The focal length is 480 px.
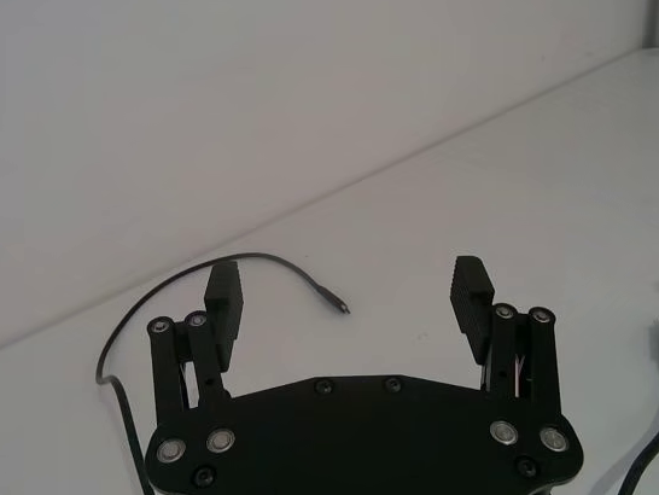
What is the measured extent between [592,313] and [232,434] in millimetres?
304

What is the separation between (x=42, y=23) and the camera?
15.24 inches

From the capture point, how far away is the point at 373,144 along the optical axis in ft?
2.08

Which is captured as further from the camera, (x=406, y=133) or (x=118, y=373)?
(x=406, y=133)

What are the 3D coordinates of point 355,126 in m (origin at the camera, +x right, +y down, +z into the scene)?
(0.033, -0.154, 0.606)

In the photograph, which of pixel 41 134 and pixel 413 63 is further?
pixel 413 63

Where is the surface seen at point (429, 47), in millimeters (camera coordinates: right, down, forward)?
(132, -264, 625)

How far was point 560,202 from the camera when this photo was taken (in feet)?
1.50

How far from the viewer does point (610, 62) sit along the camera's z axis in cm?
79.4

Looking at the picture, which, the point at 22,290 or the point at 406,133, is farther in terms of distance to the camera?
the point at 406,133

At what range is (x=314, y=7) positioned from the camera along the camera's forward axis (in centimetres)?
51.8

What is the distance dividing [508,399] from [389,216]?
0.42m

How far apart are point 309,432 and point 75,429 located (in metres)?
0.36

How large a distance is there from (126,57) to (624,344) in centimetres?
46.1

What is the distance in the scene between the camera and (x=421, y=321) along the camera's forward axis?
377mm

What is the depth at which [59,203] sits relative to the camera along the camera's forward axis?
1.449 feet

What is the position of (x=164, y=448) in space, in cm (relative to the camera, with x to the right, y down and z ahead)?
(-3.5, 4.3, 10.2)

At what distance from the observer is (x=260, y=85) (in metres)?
0.51

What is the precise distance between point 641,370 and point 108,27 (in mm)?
485

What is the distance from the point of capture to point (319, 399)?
110 mm

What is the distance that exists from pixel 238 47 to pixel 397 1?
0.22 metres
